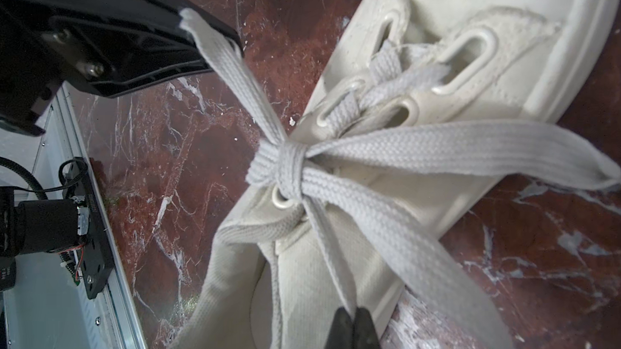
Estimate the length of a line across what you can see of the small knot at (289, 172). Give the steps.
Real size ≈ 1.8 cm
Edges: (287, 198), (293, 141)
Apparent size = √((293 - 287)² + (198 - 141)²) = 57 px
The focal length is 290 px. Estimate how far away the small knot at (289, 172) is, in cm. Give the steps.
Distance = focal length × real size / apparent size = 290 × 1.8 / 57 = 9.2 cm
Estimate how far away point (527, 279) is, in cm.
12.6
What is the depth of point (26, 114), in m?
0.133
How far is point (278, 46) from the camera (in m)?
0.222
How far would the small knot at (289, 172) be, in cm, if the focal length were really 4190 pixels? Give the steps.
Distance = focal length × real size / apparent size = 4190 × 1.8 / 57 = 132.3 cm
